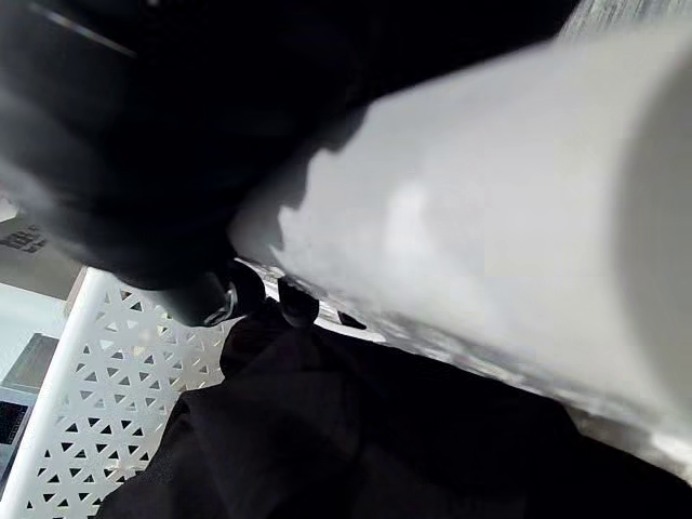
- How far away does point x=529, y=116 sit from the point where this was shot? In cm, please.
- 4.1 centimeters
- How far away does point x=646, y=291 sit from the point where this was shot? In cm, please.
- 3.7 centimeters
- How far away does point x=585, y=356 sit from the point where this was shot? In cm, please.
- 4.4 centimeters
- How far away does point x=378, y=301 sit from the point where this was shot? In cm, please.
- 6.6 centimeters
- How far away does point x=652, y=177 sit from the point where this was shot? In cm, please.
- 3.6 centimeters
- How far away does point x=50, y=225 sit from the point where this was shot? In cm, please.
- 6.5 centimeters
